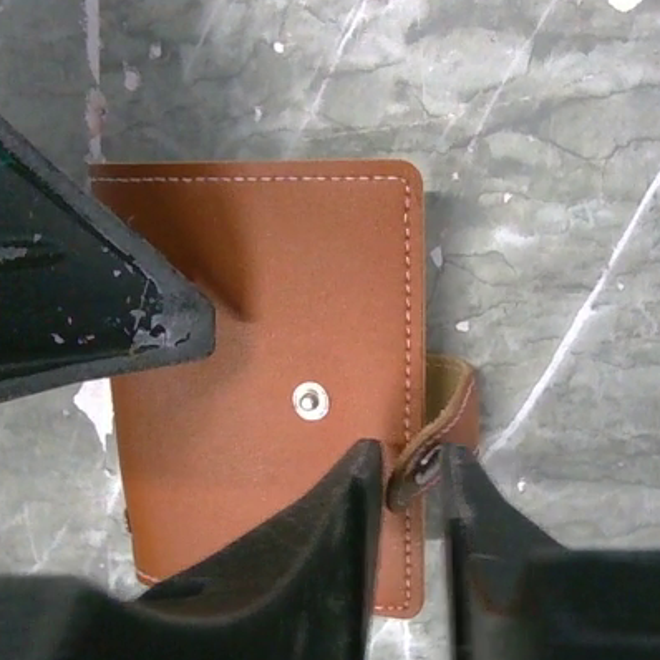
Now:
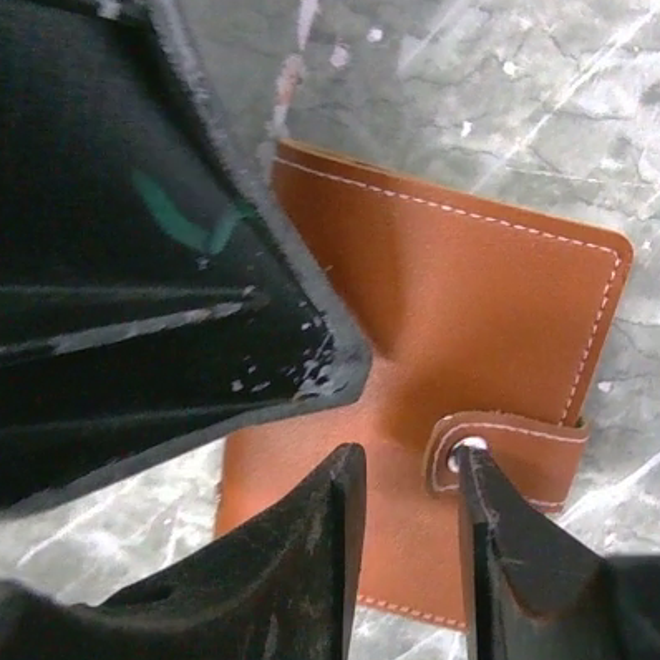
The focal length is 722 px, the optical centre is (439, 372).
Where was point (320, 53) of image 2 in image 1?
[114, 81]
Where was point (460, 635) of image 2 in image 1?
[409, 627]
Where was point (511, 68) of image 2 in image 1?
[280, 47]
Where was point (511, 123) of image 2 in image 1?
[296, 96]
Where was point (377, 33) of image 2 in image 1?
[156, 50]
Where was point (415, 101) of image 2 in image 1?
[206, 101]
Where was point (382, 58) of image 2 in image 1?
[167, 71]
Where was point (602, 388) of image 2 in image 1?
[461, 329]
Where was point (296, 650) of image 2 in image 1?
on the gripper
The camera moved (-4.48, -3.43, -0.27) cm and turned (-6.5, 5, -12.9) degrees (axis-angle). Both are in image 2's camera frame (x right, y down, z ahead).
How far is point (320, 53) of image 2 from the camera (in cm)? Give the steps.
In image 1: (114, 81)
Lens distortion: small
Without the rotation = (114, 81) rotated by (6.5, -5, 12.9) degrees = (104, -115)
Disparity in x = 104 - 320 = -216 px
Pixels from centre = 104 - 439 = -335 px
Depth = (focal length × move right - pixels from centre × move ahead) / disparity = (722 × (-4.48) - (-335) × (-0.27)) / (-216) = (-3234.56 - 90.45) / (-216) = -3325.01 / (-216) = 15.4 cm
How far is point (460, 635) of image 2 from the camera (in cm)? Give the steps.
In image 1: (409, 627)
Lens distortion: small
Without the rotation = (409, 627) rotated by (6.5, -5, 12.9) degrees = (302, 521)
Disparity in x = 302 - 460 = -158 px
Pixels from centre = 302 - 439 = -137 px
Depth = (focal length × move right - pixels from centre × move ahead) / disparity = (722 × (-4.48) - (-137) × (-0.27)) / (-158) = (-3234.56 - 36.99) / (-158) = -3271.55 / (-158) = 20.7 cm
